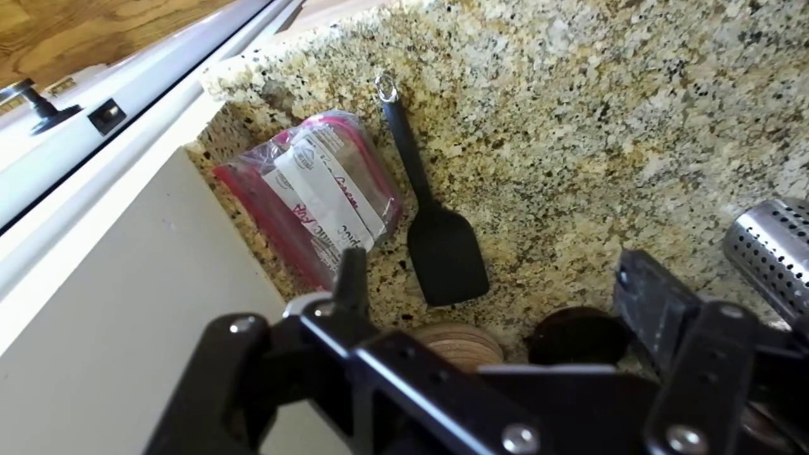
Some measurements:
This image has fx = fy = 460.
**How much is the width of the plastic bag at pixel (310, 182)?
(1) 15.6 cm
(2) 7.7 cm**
(1) 15.6 cm

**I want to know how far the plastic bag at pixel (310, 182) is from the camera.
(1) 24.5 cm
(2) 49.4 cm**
(2) 49.4 cm

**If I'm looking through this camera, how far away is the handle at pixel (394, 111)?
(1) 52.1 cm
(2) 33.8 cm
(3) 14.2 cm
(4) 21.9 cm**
(1) 52.1 cm

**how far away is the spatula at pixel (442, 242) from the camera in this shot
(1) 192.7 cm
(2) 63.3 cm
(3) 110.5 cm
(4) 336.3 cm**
(2) 63.3 cm

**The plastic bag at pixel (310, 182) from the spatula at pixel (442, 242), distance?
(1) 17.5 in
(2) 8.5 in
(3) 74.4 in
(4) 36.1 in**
(2) 8.5 in

